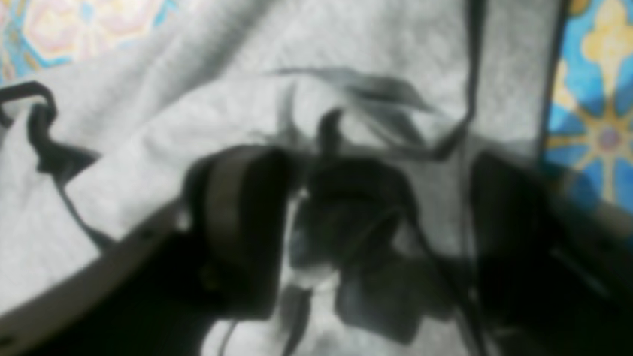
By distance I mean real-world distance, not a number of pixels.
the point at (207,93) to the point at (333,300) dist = 7 centimetres
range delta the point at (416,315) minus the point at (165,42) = -3 centimetres
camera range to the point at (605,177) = 10 centimetres
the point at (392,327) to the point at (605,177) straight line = 7 centimetres
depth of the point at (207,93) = 13 centimetres
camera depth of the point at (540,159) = 9 centimetres
